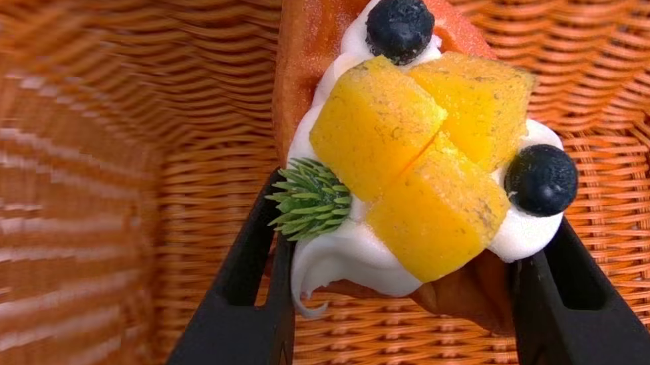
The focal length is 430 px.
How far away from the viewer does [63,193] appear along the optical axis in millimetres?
154

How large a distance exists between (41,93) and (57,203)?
0.04m

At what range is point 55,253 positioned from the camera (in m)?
0.15

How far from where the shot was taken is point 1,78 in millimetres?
131

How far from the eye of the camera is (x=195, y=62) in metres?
0.15

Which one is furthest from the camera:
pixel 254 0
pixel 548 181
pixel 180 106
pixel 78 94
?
pixel 180 106

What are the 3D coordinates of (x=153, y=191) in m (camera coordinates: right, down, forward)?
(-0.076, 0.004, 0.198)

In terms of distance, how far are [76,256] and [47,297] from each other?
0.02m

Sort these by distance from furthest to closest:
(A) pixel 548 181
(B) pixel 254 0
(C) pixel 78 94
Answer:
(C) pixel 78 94, (B) pixel 254 0, (A) pixel 548 181

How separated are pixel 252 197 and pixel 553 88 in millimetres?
135

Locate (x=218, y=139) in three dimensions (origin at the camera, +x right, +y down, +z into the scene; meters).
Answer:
(-0.048, -0.019, 0.202)

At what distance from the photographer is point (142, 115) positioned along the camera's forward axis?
0.18 meters

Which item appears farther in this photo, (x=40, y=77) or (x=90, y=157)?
(x=90, y=157)

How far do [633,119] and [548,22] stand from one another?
0.09 meters

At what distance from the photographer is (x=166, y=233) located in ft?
0.64

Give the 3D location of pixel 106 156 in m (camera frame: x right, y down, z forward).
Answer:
(-0.085, -0.010, 0.175)

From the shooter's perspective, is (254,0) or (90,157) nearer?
(254,0)

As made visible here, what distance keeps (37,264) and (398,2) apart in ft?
0.44

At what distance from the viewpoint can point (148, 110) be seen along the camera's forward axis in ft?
0.58

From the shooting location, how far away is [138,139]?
187 mm

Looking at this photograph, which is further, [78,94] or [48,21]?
[78,94]

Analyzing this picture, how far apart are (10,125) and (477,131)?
0.439 ft

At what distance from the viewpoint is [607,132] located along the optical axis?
0.19 meters
